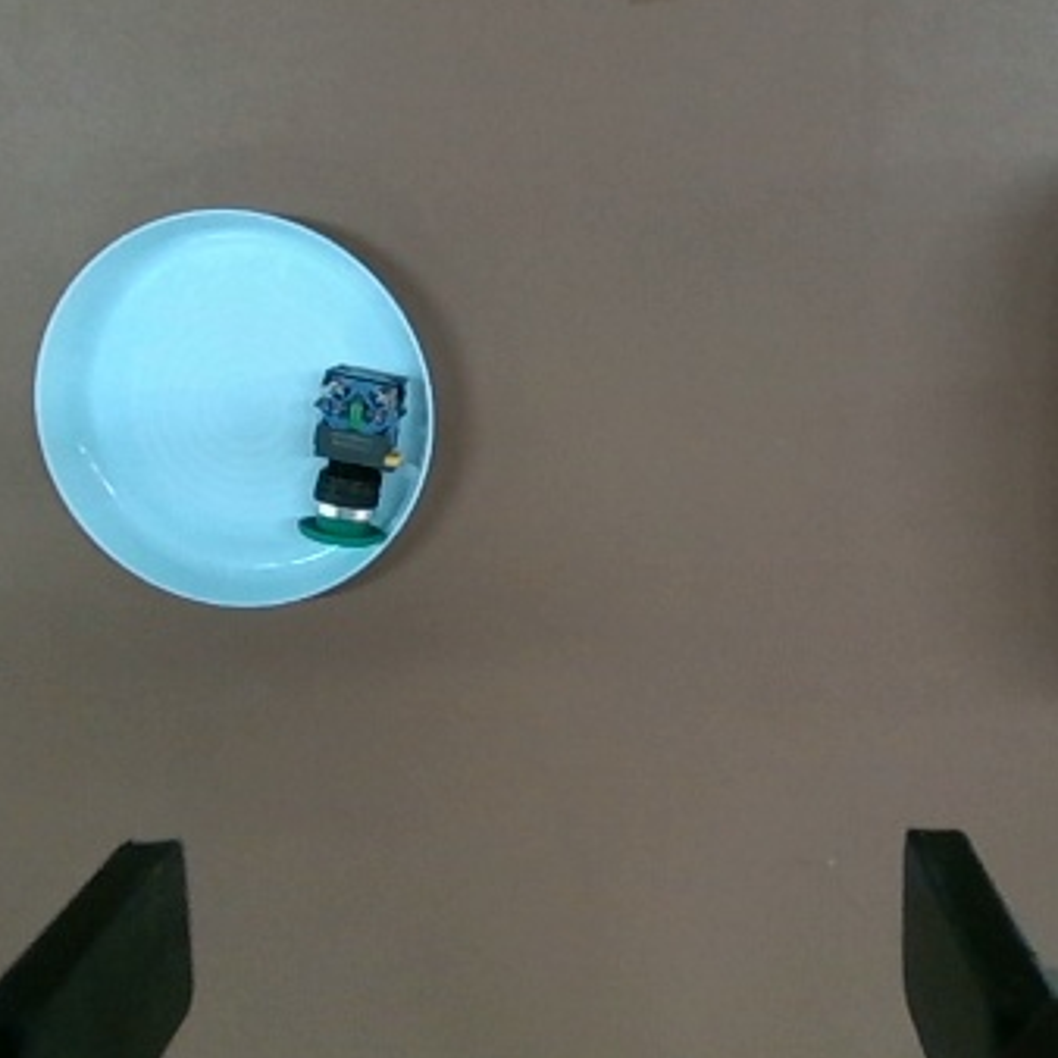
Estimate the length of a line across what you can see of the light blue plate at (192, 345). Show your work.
Physical size ≈ 18.4 cm
Opposite edges: (233, 211), (233, 605)
Apparent size = 605 − 211 = 394 px
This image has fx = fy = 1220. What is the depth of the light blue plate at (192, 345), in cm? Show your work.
Distance from the camera = focal length × physical size / apparent size = 1220 × 18.4 / 394 = 57.0 cm
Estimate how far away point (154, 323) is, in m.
0.567
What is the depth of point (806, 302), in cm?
55.3
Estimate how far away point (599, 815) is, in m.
0.600
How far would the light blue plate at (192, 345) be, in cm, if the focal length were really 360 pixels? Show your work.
Distance from the camera = focal length × physical size / apparent size = 360 × 18.4 / 394 = 16.8 cm
